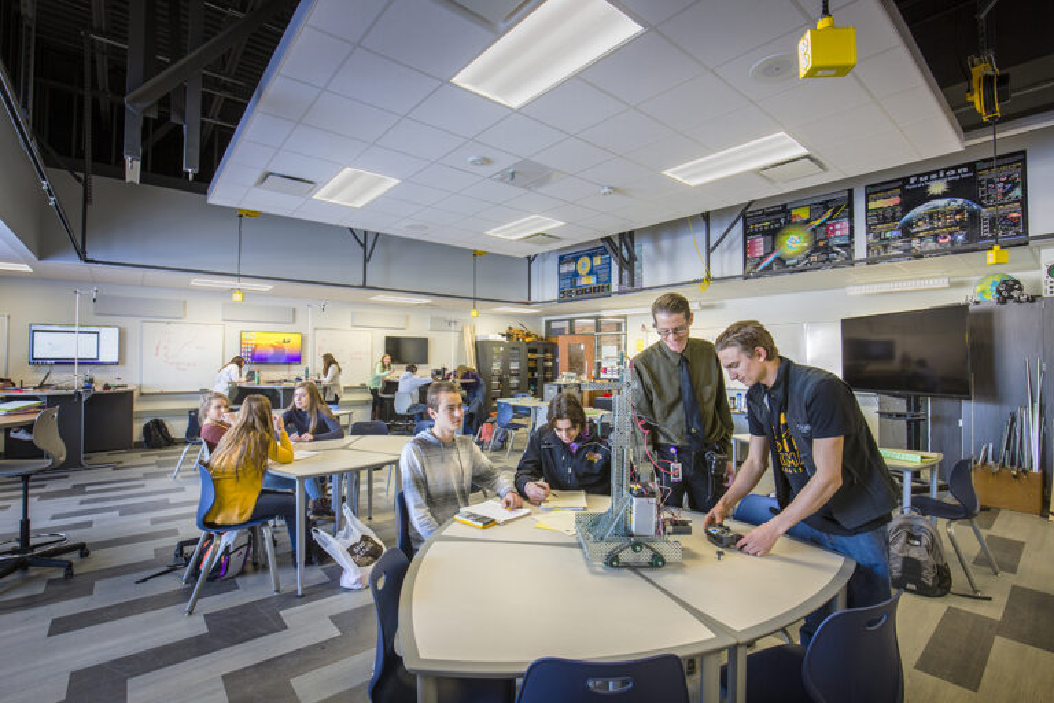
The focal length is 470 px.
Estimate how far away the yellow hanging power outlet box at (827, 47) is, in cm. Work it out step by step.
Opposite edges: (827, 16), (827, 77)
Actual size ~ 20.9 cm
Size in the image = 77 - 16 = 61 px
Depth = focal length * actual size / size in the image = 470 * 20.9 / 61 = 161.0 cm
